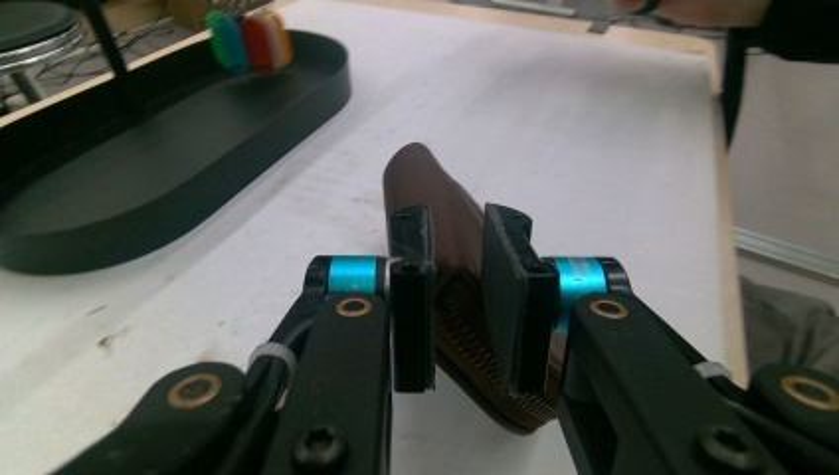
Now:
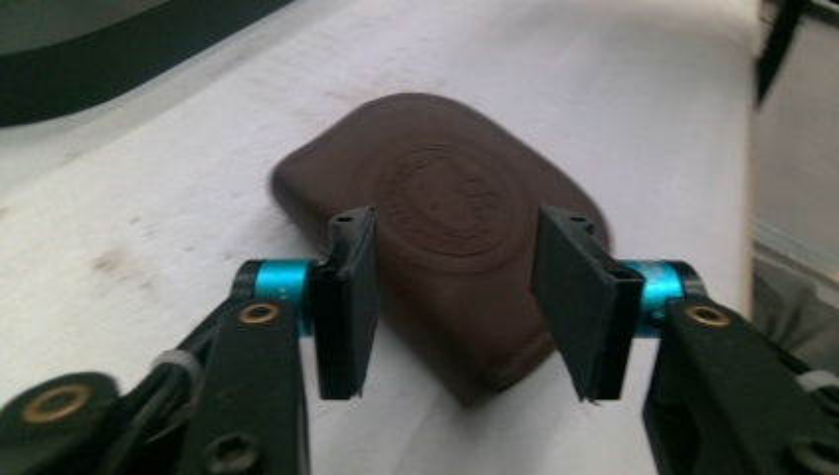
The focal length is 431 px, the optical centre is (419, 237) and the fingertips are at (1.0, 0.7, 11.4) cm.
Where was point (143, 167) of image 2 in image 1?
[222, 280]
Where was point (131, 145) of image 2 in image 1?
[211, 264]
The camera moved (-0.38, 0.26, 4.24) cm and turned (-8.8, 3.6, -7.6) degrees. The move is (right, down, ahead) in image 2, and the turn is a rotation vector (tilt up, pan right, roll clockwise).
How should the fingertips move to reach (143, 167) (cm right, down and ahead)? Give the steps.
Same point in image 1: (222, 280)
Lens distortion: small
Without the rotation = (222, 280) rotated by (8.8, -3.6, 7.6) degrees = (188, 185)
Disparity in x = 188 - 143 = 45 px
Pixels from centre = 188 - 419 = -231 px
Depth = (focal length · move right - pixels from centre · move ahead) / disparity = (431 · (-0.38) - (-231) · 4.24) / 45 = (-163.78 - (-979.44)) / 45 = 815.66 / 45 = 18.1 cm
Right of the camera = (x - centre x) · depth / focal length = (143 - 419) · 18.1 / 431 = -11.6 cm
Down from the camera = (y - centre y) · depth / focal length = (167 - 237) · 18.1 / 431 = -2.9 cm
From the fingertips = (right, down, depth) - fingertips = (-11.6, -2.9, 18.1) - (1.0, 0.7, 11.4) = (-12.6, -3.6, 6.7) cm
Between the fingers? no
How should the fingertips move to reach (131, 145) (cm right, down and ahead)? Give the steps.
Same point in image 1: (211, 264)
Lens distortion: small
Without the rotation = (211, 264) rotated by (8.8, -3.6, 7.6) degrees = (178, 167)
Disparity in x = 178 - 131 = 47 px
Pixels from centre = 178 - 419 = -241 px
Depth = (focal length · move right - pixels from centre · move ahead) / disparity = (431 · (-0.38) - (-241) · 4.24) / 47 = (-163.78 - (-1021.84)) / 47 = 858.06 / 47 = 18.3 cm
Right of the camera = (x - centre x) · depth / focal length = (131 - 419) · 18.3 / 431 = -12.2 cm
Down from the camera = (y - centre y) · depth / focal length = (145 - 237) · 18.3 / 431 = -3.9 cm
From the fingertips = (right, down, depth) - fingertips = (-12.2, -3.9, 18.3) - (1.0, 0.7, 11.4) = (-13.2, -4.6, 6.9) cm
Between the fingers? no
